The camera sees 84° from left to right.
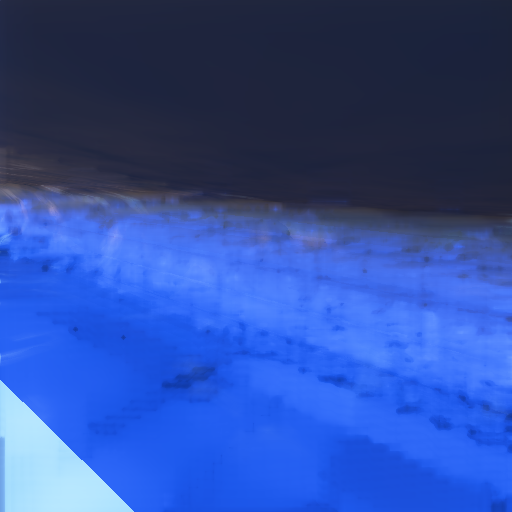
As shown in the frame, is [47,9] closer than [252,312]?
Yes

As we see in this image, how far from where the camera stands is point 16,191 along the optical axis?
1.269ft

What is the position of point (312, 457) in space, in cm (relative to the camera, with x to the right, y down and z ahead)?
(1.9, 6.9, 9.7)

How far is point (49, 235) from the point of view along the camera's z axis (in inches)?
14.83

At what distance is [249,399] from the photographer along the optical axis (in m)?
0.125

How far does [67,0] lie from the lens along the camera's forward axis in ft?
0.056

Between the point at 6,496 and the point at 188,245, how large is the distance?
190mm

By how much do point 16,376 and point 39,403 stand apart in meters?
0.026

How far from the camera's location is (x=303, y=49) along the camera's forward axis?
0.019 metres

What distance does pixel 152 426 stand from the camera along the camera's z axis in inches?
4.06

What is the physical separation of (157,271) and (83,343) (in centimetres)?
11.2

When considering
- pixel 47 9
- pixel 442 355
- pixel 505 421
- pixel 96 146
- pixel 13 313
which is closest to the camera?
pixel 47 9

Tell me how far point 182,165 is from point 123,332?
0.142 meters

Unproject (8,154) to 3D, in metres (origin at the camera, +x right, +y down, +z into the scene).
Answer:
(-0.077, -0.031, 0.087)

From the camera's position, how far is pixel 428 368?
146 millimetres

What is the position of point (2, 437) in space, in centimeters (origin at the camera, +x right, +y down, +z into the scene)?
(-8.2, 5.9, 9.1)

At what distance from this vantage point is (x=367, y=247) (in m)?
0.165

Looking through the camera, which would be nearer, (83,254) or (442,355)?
(442,355)

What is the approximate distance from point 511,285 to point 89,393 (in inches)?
7.77

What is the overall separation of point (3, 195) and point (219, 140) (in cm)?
54.6

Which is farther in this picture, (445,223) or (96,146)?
(445,223)

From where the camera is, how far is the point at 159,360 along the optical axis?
0.489 feet

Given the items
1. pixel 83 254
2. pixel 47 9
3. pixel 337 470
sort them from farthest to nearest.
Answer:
pixel 83 254, pixel 337 470, pixel 47 9
